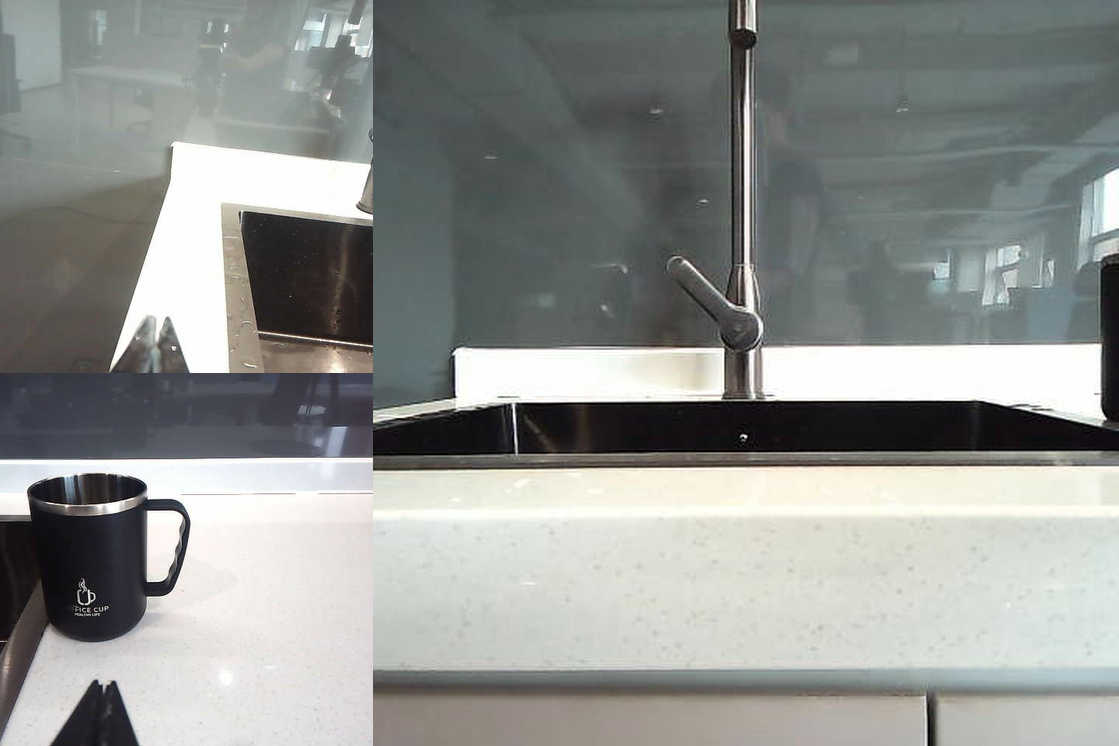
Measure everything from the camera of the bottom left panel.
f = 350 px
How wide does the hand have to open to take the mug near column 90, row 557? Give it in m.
around 0.109m
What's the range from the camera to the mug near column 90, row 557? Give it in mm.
around 230mm
